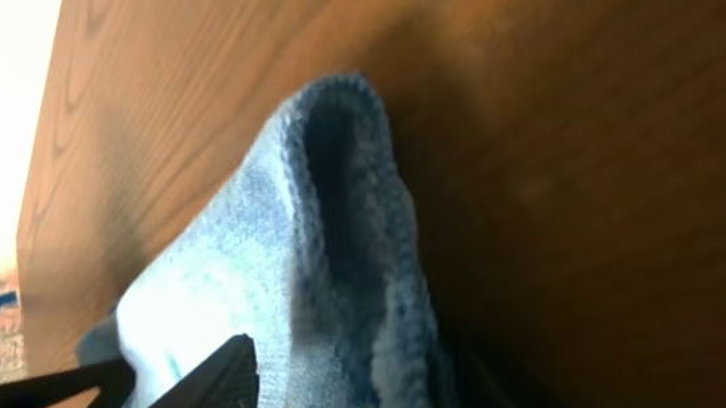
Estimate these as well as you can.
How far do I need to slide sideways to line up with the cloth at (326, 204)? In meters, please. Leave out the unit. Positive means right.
-0.005
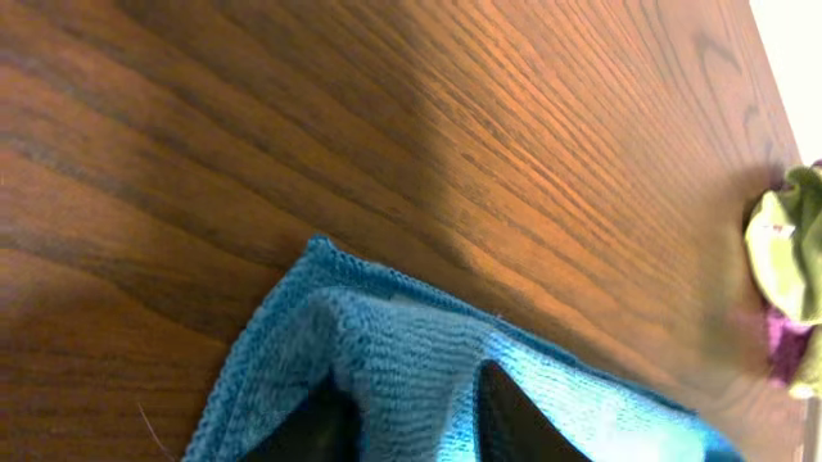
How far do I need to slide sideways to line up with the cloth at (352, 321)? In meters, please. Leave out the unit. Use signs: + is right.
-0.012
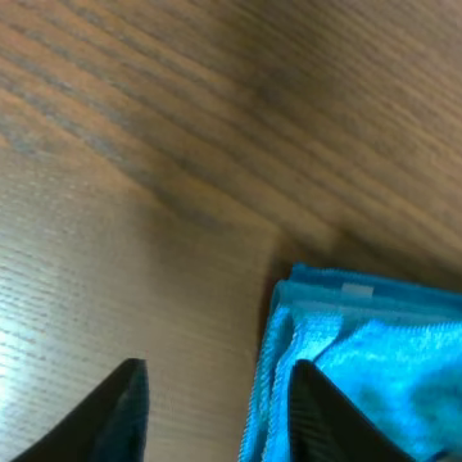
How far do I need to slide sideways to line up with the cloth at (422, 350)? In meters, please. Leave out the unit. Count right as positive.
0.092
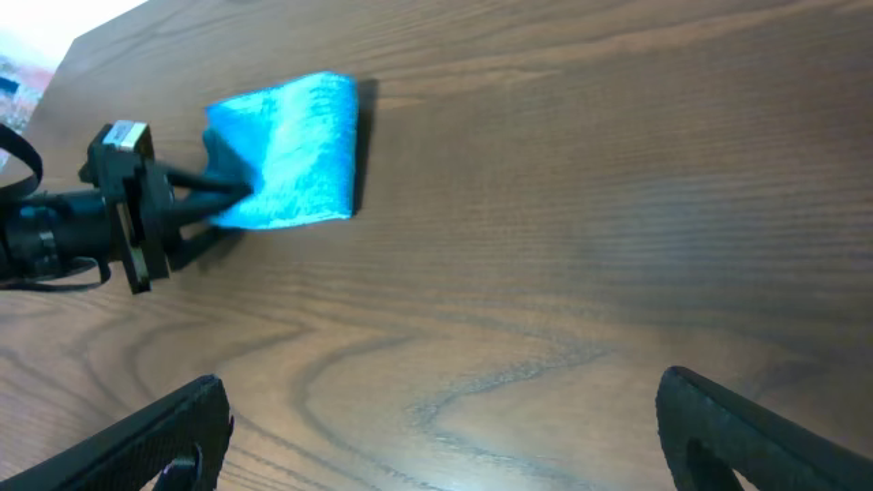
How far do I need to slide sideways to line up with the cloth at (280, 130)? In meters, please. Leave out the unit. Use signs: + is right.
-0.122
